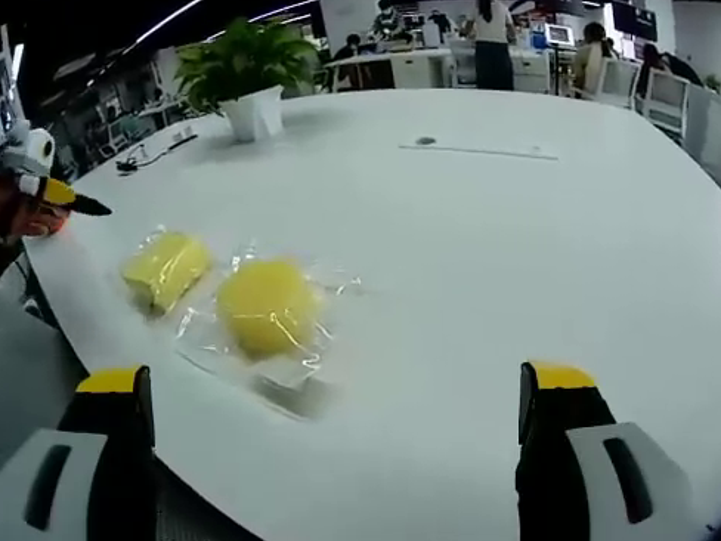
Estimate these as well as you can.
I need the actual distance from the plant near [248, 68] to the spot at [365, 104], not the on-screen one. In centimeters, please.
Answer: roughly 40.0 cm
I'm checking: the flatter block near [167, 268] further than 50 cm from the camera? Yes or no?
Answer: no
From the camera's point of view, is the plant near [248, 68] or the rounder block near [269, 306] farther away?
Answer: The plant is further.
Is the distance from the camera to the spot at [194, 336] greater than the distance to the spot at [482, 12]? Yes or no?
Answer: no
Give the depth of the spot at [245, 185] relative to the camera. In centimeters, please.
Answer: About 50.8 cm from the camera.
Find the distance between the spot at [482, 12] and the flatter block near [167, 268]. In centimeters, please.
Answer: About 279.8 cm.
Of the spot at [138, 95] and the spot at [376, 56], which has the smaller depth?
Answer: The spot at [376, 56] is nearer.
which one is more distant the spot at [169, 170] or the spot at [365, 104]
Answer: It would be the spot at [365, 104].
